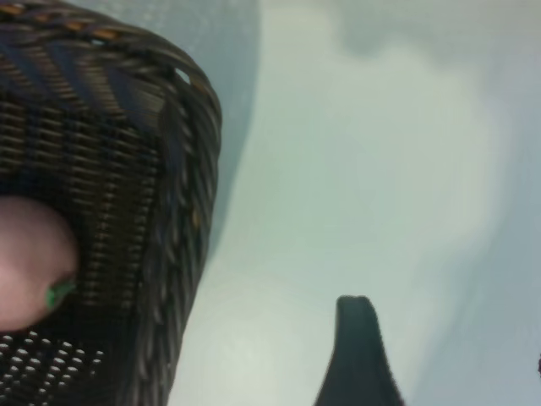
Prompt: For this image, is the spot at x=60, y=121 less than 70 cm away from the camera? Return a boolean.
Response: true

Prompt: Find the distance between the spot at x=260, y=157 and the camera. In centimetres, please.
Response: 30.4

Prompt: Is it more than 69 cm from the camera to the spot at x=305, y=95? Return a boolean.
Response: false

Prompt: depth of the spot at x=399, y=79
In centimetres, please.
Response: 29.7

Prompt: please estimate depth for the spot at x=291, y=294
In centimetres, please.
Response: 30.5

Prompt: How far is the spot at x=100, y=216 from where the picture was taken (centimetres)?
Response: 30.3

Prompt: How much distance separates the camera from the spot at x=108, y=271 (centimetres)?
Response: 30.4

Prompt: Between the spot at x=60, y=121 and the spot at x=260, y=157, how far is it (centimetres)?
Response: 13.7

